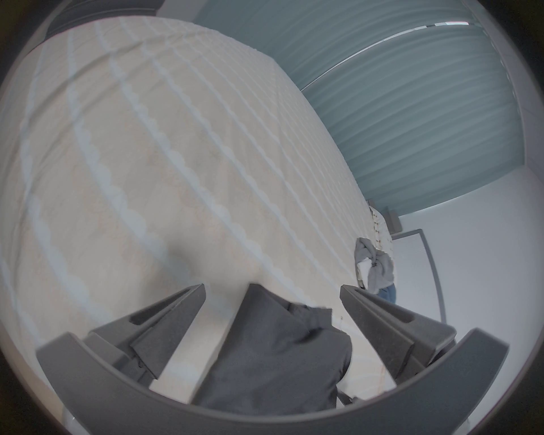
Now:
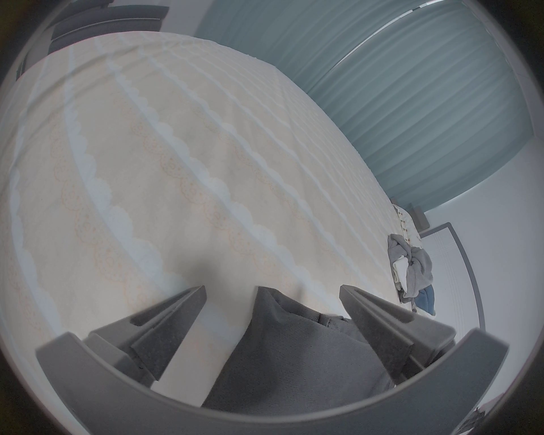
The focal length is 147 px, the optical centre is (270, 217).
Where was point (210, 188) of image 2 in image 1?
[216, 213]
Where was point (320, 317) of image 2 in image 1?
[288, 303]
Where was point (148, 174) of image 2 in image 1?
[170, 204]
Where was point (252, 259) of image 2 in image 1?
[245, 264]
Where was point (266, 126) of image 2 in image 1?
[259, 144]
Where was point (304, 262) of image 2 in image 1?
[280, 264]
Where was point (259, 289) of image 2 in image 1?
[250, 284]
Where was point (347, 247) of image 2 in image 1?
[315, 251]
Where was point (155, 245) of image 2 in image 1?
[184, 259]
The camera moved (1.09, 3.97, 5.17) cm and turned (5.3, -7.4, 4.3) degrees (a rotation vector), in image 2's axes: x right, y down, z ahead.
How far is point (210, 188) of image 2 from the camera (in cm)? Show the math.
In image 1: (216, 213)
Lens distortion: small
With the camera's turn undone = (216, 213) rotated by (-5.3, 7.4, -4.3) degrees = (237, 230)
Shift in y = 230 - 188 = 42 px
Pixels from centre = 230 - 217 = 13 px
Depth = (focal length · move down - pixels from centre · move ahead) / shift = (147 · 3.97 - 13 · 5.17) / 42 = (583.59 - 67.21) / 42 = 516.38 / 42 = 12.3 cm
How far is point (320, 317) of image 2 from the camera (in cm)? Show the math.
In image 1: (288, 303)
Lens distortion: too large to triangulate
Depth ≈ 12.2 cm
